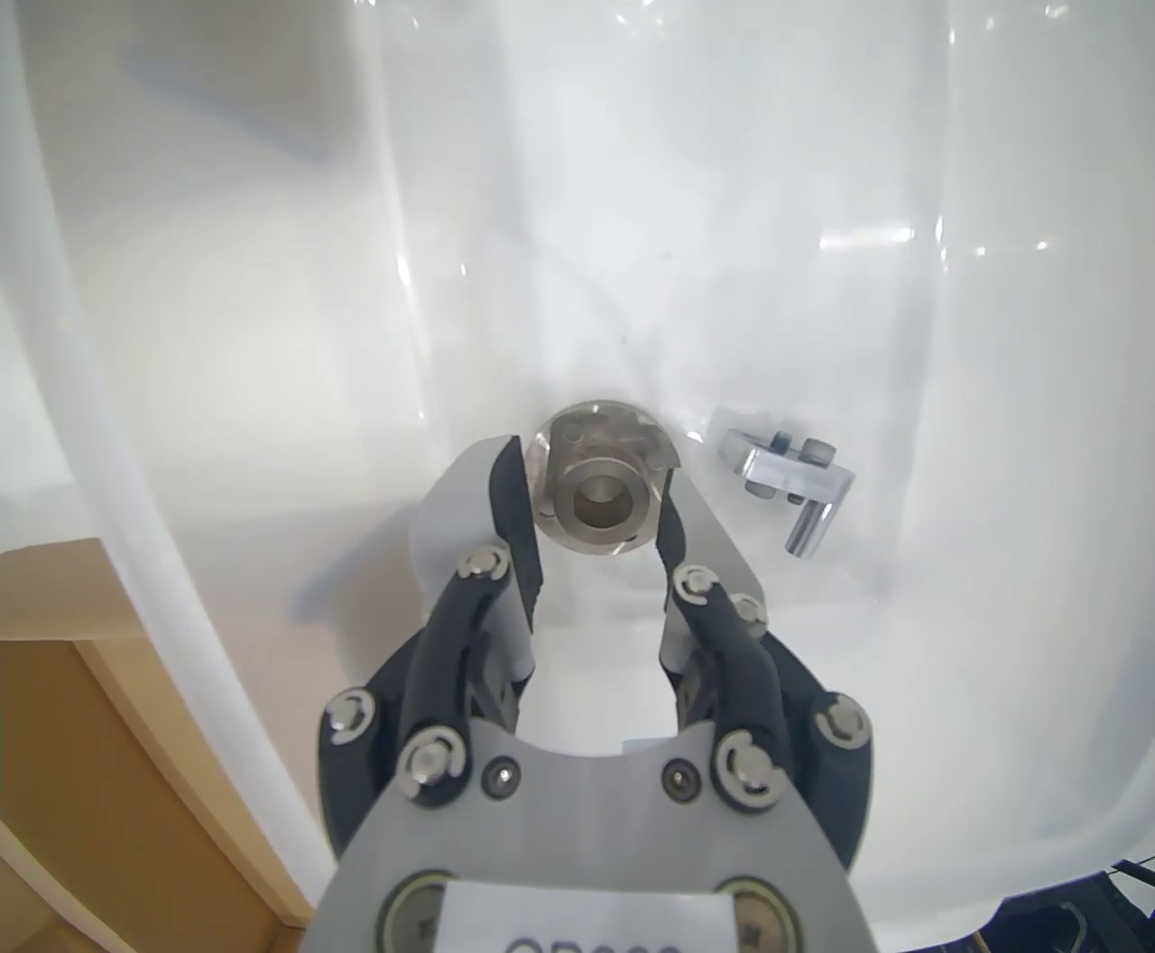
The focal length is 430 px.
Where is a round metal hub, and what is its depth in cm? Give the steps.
Location: (602, 433)
Opposite edges: (570, 548), (622, 402)
Span in the image = sqrt((622 - 570)^2 + (548 - 402)^2) = 155 px
Actual span ≈ 4.9 cm
Depth = focal length * actual span / span in the image = 430 * 4.9 / 155 = 13.6 cm
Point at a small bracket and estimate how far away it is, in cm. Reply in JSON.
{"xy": [792, 478], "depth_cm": 12.6}
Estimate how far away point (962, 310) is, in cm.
13.1
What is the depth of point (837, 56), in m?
0.110
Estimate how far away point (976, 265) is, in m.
0.126
